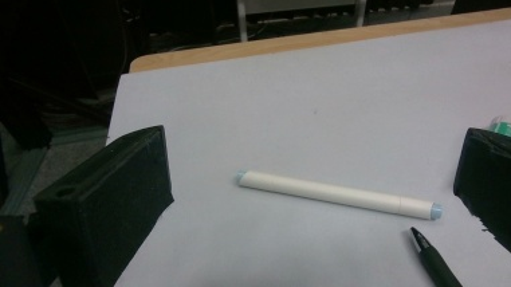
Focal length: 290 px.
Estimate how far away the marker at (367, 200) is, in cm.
20.6
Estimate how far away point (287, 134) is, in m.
0.28
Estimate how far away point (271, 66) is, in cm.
38.4
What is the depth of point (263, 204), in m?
0.21
